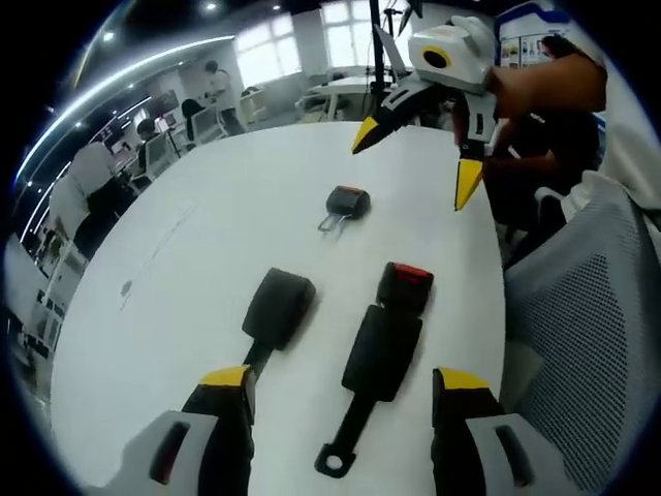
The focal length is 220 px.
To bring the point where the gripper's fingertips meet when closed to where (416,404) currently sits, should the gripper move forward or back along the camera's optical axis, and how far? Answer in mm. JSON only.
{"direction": "forward", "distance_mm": 29}

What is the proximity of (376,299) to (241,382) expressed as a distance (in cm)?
15.3

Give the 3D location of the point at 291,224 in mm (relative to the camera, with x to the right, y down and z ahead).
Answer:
(-63, -52, 287)

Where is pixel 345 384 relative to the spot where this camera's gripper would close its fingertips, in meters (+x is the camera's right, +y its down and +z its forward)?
(0.002, 0.035, 0.035)

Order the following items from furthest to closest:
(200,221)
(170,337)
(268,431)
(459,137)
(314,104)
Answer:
(314,104) → (200,221) → (170,337) → (459,137) → (268,431)

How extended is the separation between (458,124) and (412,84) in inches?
2.70

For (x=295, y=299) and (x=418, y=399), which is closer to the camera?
(x=418, y=399)

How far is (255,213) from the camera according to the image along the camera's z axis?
1.027 feet

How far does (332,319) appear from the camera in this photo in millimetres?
201

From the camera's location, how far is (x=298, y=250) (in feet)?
0.842

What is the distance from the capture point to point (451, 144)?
0.424 m

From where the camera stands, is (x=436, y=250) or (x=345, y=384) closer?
(x=345, y=384)

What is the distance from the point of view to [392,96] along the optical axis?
18.8 cm

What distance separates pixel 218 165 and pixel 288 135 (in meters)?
0.210

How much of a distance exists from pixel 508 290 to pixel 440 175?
0.764 feet

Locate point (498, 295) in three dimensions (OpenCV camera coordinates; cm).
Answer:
(17.6, 3.5, 19.3)

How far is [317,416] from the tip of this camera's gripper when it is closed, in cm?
7.7

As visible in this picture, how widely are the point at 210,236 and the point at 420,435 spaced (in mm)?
363

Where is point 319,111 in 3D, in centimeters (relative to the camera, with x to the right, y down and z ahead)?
(-20.9, -168.6, 199.9)

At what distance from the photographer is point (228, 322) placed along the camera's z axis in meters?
0.207

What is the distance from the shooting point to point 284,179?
1.201ft

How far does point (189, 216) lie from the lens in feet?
1.129

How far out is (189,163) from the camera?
558 millimetres

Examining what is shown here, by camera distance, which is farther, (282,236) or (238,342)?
(282,236)

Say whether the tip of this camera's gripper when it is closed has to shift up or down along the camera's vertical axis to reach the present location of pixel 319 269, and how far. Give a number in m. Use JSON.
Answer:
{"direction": "up", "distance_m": 0.052}

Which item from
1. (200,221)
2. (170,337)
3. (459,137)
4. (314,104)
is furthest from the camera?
(314,104)

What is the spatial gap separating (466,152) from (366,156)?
27.2 centimetres
